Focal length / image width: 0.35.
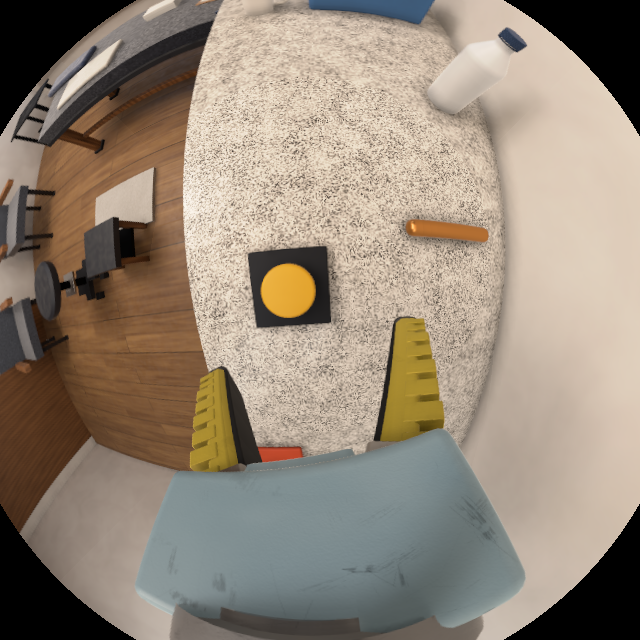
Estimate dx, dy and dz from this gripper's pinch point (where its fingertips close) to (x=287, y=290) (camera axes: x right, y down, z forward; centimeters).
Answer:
(-3.6, -6.4, 13.7)

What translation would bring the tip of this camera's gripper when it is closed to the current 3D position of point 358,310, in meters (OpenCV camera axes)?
(0.062, -0.041, 0.189)

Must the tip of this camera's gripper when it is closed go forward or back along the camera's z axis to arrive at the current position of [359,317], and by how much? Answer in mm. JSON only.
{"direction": "forward", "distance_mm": 192}

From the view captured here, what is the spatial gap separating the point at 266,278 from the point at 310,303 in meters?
0.064

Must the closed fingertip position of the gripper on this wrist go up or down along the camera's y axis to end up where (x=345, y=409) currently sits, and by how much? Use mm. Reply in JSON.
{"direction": "down", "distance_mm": 135}

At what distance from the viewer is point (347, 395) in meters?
0.370

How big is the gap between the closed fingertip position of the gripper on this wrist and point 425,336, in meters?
0.071

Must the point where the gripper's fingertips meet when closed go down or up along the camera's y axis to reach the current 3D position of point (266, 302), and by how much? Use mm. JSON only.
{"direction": "up", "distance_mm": 50}

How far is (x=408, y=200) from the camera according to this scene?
0.280 meters

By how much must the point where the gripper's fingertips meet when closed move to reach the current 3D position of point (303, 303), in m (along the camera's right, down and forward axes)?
(-0.016, -0.048, 0.143)

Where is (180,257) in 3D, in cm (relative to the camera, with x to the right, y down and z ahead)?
(-83.6, -37.5, 111.6)

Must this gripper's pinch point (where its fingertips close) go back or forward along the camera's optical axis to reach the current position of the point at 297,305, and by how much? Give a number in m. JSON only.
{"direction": "forward", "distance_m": 0.144}

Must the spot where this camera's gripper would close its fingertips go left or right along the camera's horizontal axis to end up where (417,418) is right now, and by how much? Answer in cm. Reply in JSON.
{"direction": "right", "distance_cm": 3.5}

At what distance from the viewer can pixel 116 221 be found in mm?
743

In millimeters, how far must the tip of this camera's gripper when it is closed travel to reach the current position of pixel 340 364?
221

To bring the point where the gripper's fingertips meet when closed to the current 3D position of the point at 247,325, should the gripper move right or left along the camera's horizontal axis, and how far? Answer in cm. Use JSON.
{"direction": "left", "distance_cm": 10.5}

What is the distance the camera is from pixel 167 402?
4.631ft

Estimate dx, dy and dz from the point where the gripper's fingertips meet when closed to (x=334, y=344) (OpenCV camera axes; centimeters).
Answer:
(2.8, 1.1, 20.3)

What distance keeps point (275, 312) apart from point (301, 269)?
0.211 feet
